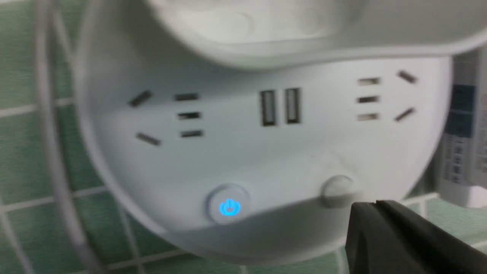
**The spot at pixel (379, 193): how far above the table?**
0.030 m

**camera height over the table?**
0.144 m

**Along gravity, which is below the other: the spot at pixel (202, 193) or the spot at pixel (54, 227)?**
the spot at pixel (54, 227)

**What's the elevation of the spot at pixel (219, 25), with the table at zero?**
0.029 m

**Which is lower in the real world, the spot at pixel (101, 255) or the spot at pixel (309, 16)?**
the spot at pixel (101, 255)

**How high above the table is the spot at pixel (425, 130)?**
0.028 m

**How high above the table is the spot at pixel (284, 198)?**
0.031 m

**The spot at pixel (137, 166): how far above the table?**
0.030 m

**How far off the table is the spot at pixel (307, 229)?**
0.030 m

